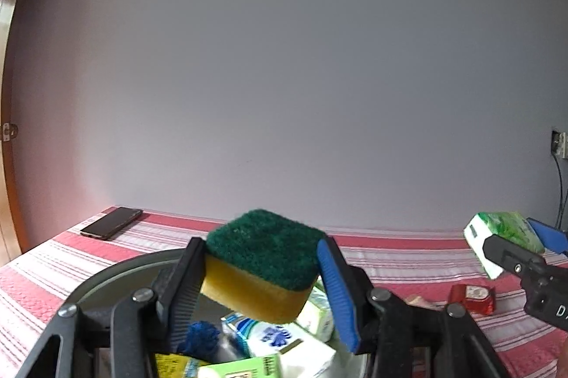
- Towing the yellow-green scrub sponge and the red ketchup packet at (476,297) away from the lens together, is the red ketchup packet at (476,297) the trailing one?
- No.
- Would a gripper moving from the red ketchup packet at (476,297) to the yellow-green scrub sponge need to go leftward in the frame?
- Yes.
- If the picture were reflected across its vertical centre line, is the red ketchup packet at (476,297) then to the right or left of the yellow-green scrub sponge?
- Left.
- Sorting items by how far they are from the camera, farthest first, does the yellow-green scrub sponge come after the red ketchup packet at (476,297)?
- Yes.
